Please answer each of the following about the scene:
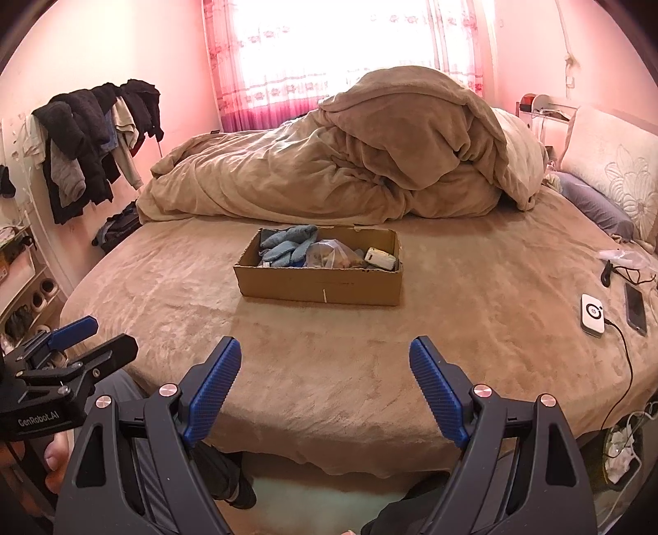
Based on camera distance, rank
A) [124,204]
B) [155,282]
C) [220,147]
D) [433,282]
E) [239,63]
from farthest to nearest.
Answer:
1. [239,63]
2. [124,204]
3. [220,147]
4. [155,282]
5. [433,282]

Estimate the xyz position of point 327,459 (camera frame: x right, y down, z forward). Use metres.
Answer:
(0.004, 0.290, 0.309)

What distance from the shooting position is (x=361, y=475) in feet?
1.69

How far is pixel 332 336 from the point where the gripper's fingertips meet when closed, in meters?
0.22

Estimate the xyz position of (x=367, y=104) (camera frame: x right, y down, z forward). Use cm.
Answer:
(8.1, -31.9, 41.0)

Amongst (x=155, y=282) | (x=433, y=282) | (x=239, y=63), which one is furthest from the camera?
(x=239, y=63)

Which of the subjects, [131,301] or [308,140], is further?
[308,140]

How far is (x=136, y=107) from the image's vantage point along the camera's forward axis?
1.17 m

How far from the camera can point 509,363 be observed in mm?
257

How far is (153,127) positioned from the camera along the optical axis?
4.544 ft

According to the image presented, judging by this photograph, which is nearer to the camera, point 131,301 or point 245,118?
point 131,301

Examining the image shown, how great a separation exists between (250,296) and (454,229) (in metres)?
0.47

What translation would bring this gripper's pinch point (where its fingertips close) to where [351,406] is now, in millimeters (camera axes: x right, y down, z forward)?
(30, 125, 139)

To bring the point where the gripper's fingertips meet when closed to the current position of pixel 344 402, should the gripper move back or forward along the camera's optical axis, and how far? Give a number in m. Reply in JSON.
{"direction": "forward", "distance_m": 0.144}

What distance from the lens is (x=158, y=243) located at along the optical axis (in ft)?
2.08

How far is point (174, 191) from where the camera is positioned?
71.9cm

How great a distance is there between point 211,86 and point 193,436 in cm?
350.4

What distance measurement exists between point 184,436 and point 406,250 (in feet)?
1.58

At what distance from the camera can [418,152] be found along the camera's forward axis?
441 mm

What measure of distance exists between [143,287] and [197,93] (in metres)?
2.86

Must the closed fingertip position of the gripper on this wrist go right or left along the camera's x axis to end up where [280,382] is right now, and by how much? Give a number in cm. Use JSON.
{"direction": "left", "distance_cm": 5.8}

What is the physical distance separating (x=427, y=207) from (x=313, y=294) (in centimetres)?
38.8

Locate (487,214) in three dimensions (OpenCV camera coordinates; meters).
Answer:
(0.460, -0.156, 0.598)

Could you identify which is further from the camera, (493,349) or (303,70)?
(303,70)

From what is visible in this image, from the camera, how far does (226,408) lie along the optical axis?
284 mm

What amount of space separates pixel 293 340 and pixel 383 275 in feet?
0.51

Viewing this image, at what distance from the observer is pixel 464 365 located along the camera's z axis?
27.2 cm
